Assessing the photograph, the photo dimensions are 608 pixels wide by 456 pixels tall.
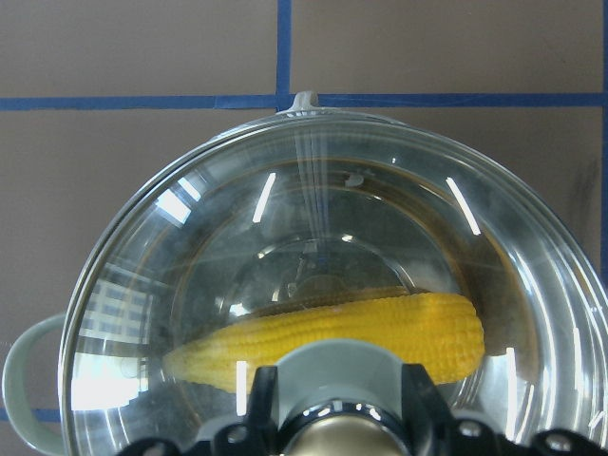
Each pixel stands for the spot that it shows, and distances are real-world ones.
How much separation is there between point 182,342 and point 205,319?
19 mm

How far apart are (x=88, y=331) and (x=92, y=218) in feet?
0.48

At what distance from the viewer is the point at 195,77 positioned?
0.33 meters

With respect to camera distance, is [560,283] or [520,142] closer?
[560,283]

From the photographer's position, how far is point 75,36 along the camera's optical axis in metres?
0.33

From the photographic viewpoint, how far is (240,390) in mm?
251

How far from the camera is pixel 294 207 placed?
10.33 inches

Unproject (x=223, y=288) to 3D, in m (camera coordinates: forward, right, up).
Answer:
(0.273, -0.054, -0.039)

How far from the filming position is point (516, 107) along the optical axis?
12.62 inches

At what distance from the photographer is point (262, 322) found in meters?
0.24

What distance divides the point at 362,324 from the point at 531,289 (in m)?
0.09

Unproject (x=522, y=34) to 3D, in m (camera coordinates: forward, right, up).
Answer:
(0.320, 0.155, 0.139)

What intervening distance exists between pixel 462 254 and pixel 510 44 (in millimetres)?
175

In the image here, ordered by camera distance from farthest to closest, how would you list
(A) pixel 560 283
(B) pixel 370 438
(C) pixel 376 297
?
1. (C) pixel 376 297
2. (A) pixel 560 283
3. (B) pixel 370 438

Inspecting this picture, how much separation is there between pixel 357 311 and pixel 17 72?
310mm

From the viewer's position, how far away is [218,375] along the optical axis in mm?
253

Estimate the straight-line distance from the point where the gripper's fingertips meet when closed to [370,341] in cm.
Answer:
7.5

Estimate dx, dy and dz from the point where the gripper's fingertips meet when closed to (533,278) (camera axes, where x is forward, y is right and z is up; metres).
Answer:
(0.052, 0.097, 0.034)

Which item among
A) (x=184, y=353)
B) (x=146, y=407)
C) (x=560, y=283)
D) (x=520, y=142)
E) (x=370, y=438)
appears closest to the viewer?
(x=370, y=438)

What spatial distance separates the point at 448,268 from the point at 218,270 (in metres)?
0.14

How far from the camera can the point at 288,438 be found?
13.0 cm

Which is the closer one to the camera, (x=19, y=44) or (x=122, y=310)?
(x=122, y=310)

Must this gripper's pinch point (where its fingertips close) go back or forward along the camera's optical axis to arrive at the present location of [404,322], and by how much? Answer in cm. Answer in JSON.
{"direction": "forward", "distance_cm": 7.4}

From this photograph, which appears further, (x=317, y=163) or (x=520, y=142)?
(x=520, y=142)

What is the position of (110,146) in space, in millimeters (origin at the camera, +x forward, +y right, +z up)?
(329, -149, 59)

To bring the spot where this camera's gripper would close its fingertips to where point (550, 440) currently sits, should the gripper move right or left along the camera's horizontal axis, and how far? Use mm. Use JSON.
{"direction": "right", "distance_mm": 46}

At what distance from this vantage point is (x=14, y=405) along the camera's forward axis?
0.696 feet
